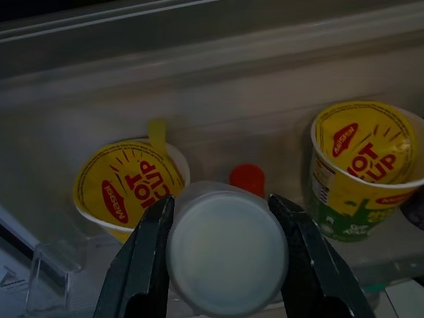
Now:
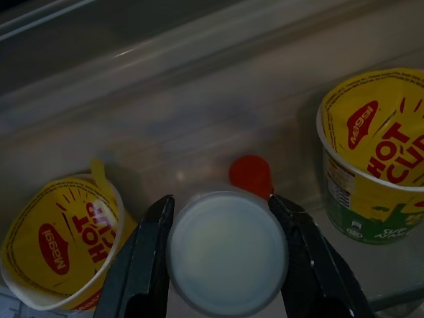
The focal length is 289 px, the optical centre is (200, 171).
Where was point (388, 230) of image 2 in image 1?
[354, 226]
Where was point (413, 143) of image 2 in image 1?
[380, 160]
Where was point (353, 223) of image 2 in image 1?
[327, 218]
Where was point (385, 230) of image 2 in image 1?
[351, 226]
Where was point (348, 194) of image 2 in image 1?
[327, 190]
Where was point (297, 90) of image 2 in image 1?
[300, 104]
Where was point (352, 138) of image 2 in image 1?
[336, 149]
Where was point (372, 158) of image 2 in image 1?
[349, 168]
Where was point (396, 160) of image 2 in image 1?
[366, 172]
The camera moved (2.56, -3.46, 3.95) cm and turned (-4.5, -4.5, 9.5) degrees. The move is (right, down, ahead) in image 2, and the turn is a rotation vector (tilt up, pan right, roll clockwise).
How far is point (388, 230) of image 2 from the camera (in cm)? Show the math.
In image 1: (354, 226)
Lens distortion: small
Without the rotation = (354, 226) rotated by (4.5, 4.5, -9.5) degrees = (388, 176)
Disparity in y = 176 - 230 = -54 px
Pixels from centre = 176 - 171 = 5 px
Depth = (focal length * move down - pixels from centre * move ahead) / disparity = (289 * (-3.46) - 5 * 3.95) / (-54) = (-999.94 - 19.75) / (-54) = -1019.69 / (-54) = 18.9 cm
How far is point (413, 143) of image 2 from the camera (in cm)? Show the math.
In image 1: (380, 160)
Lens distortion: small
Without the rotation = (380, 160) rotated by (4.5, 4.5, -9.5) degrees = (409, 102)
Disparity in y = 102 - 143 = -41 px
Pixels from centre = 102 - 171 = -69 px
Depth = (focal length * move down - pixels from centre * move ahead) / disparity = (289 * (-3.46) - (-69) * 3.95) / (-41) = (-999.94 - (-272.55)) / (-41) = -727.39 / (-41) = 17.7 cm
